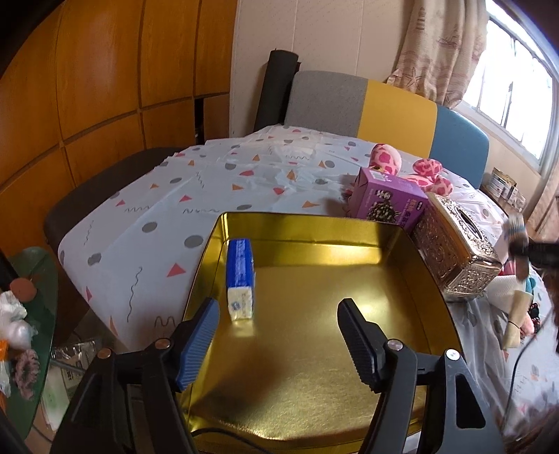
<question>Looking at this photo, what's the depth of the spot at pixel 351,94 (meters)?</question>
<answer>The camera is 0.815 meters from the spot at pixel 351,94.</answer>
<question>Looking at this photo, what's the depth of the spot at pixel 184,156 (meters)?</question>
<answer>The camera is 0.577 meters from the spot at pixel 184,156.</answer>
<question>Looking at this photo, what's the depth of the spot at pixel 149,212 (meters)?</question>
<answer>The camera is 0.368 meters from the spot at pixel 149,212.</answer>
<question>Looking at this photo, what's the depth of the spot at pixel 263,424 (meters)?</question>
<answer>The camera is 0.140 meters from the spot at pixel 263,424.</answer>
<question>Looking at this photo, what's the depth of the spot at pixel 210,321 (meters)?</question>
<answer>The camera is 0.098 meters from the spot at pixel 210,321.</answer>
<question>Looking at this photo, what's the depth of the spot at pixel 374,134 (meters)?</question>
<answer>The camera is 0.855 meters from the spot at pixel 374,134.</answer>
